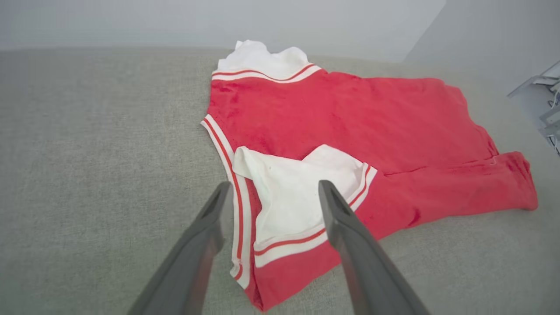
what is distance of pixel (411, 202) to the camera
Roughly is fine.
221 mm
In this image, is the shirt at (350, 118) over 100 mm away from the camera? (Y/N)
Y
Say how far the shirt at (350, 118) is from pixel (225, 55). Roughly is fine.
205 mm
Out of pixel (313, 198) and pixel (225, 55), which one is the farther away?
pixel (225, 55)
How far does the camera sit from pixel (364, 65)? Roughly is fine.
380 mm
Between pixel (315, 253) and pixel (434, 176), what's closest to the camera?
pixel (315, 253)
